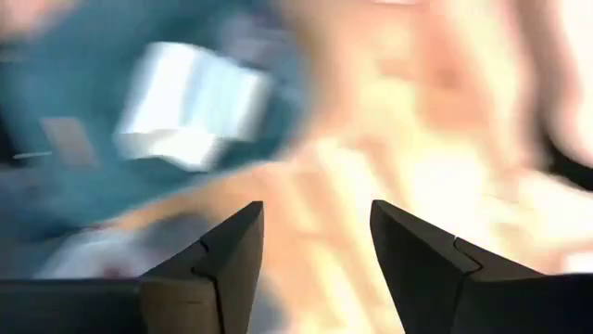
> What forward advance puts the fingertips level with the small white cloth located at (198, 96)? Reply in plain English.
Roughly 21.7 centimetres.
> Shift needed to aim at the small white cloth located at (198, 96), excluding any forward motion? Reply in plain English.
You'd go 10.9 centimetres left and 1.5 centimetres up.
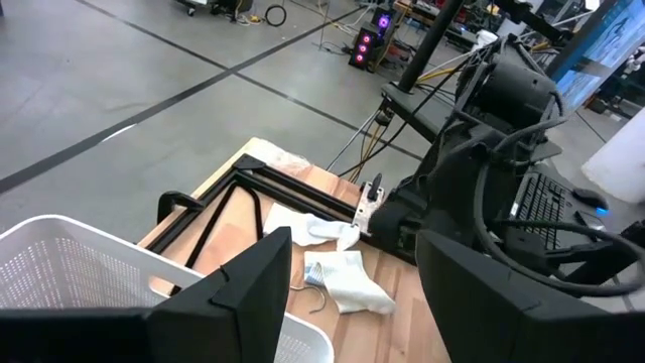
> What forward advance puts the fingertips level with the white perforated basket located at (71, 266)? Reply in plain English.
Roughly 23.5 centimetres.
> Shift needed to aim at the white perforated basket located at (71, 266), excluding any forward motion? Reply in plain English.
You'd go 31.8 centimetres left and 17.1 centimetres down.
